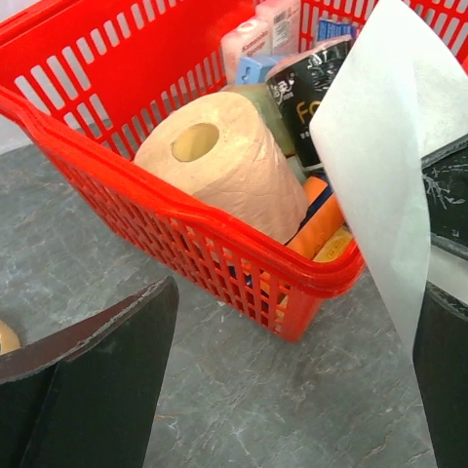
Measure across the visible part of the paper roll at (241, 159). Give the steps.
Real size ~ 13.7 cm
Opposite edges: (168, 118), (306, 197)
Apparent size = sqrt((306 - 168)**2 + (197 - 118)**2) = 159 px
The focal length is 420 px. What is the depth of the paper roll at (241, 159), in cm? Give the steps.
Distance = focal length * real size / apparent size = 420 * 13.7 / 159 = 36.2 cm
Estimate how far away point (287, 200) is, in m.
0.359
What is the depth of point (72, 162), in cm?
24.9
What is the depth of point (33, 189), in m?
0.523
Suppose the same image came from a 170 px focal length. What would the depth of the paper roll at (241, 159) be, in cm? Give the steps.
Distance = focal length * real size / apparent size = 170 * 13.7 / 159 = 14.6 cm
